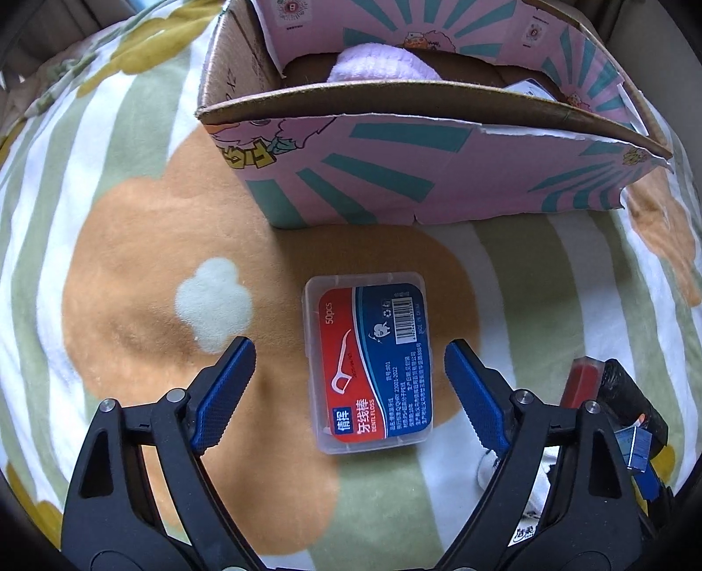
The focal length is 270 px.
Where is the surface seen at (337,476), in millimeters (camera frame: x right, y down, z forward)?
(-7, 103, 106)

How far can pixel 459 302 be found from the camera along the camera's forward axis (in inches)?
5.50

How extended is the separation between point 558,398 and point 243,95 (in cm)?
23.9

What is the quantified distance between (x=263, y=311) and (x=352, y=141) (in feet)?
0.30

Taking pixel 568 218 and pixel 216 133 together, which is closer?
pixel 216 133

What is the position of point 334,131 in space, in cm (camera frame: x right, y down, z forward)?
(-0.5, -4.1, 7.2)

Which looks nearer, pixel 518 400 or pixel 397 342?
pixel 518 400

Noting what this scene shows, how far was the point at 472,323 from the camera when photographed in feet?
0.45

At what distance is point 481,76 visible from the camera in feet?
0.60

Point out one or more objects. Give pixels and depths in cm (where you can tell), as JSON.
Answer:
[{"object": "clear dental floss box", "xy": [371, 360]}, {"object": "lilac cloth", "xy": [382, 66], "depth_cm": 13.1}, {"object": "pink cardboard box", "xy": [395, 176], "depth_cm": 10.5}]

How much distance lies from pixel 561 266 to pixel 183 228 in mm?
250

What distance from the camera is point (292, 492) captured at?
0.324 ft

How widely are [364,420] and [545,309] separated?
5.15 inches

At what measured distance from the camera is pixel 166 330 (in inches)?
4.83

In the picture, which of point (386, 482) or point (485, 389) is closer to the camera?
point (485, 389)

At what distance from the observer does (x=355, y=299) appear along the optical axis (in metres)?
0.11

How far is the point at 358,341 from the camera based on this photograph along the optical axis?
10.6cm

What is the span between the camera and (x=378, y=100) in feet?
0.21
